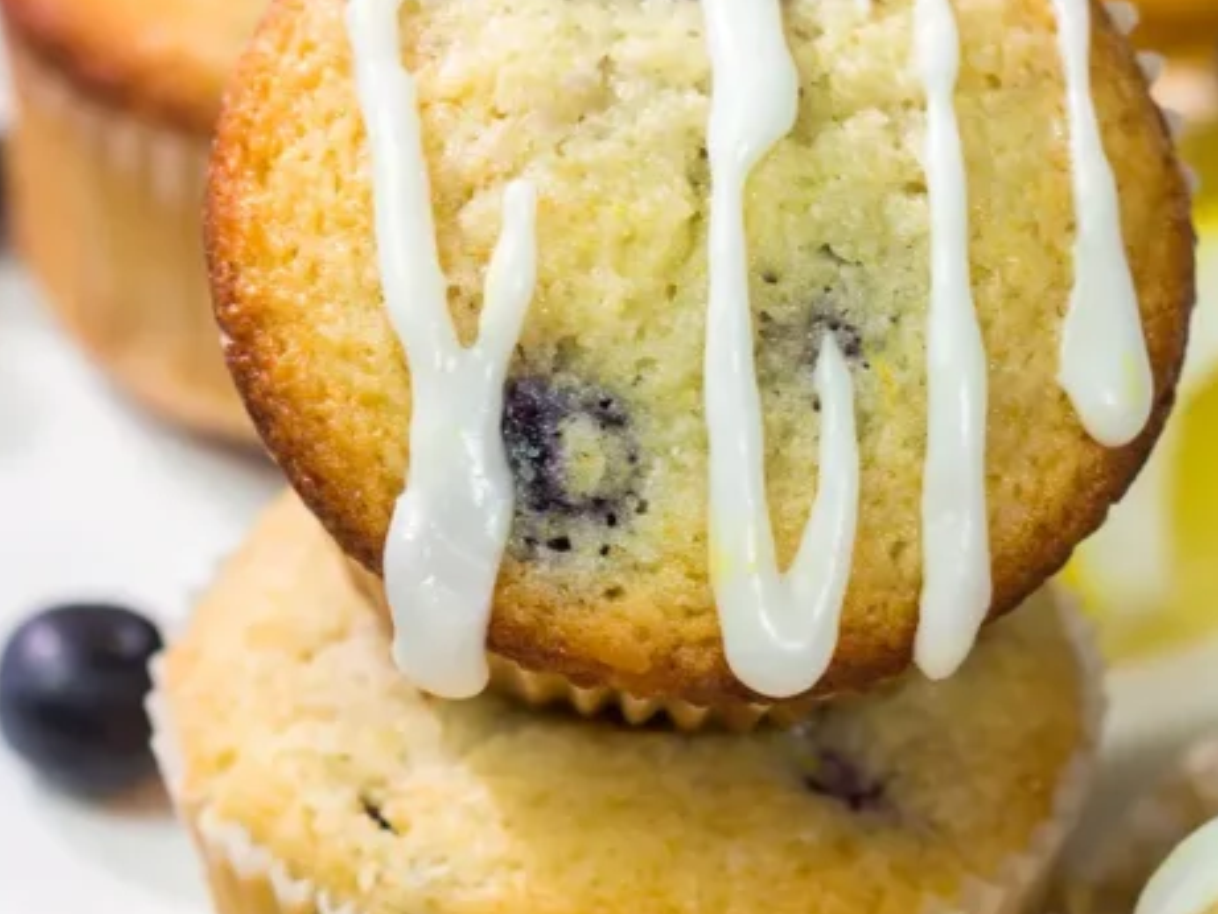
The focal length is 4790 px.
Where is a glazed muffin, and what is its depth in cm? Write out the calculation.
Position in the image: (701, 244)
Edges: (217, 141), (1177, 347)
Size in pixels = √((1177 − 217)² + (347 − 141)²) = 982 px
True size ≈ 6.4 cm
Depth = focal length × true size / size in pixels = 4790 × 6.4 / 982 = 31.2 cm
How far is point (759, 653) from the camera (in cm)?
30.7
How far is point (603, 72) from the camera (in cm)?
31.5
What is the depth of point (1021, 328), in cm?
31.5
